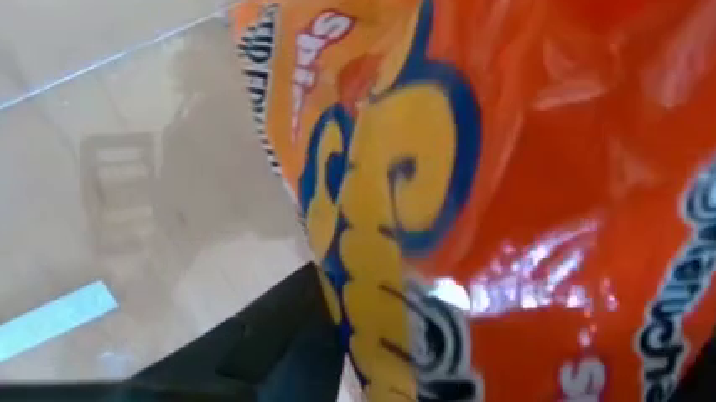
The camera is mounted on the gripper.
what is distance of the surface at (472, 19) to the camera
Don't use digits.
six centimetres

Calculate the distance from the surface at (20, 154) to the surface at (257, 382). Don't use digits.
eleven centimetres

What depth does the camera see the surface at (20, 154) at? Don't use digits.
fourteen centimetres

